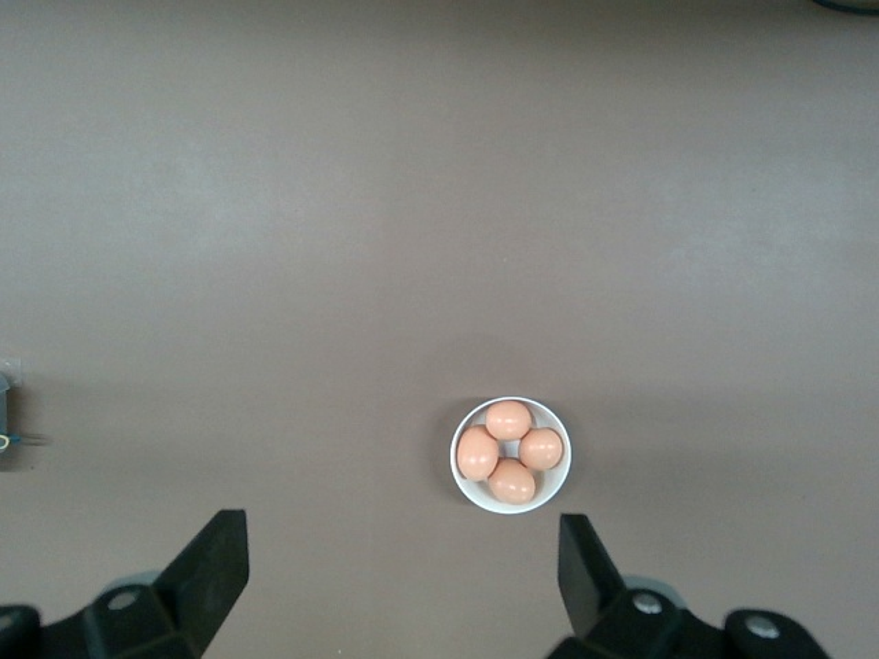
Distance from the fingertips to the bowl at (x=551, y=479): 0.395 m.
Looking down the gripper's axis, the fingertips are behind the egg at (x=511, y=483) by 0.331 m.
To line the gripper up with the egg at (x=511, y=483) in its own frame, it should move 0.080 m right and 0.125 m down.
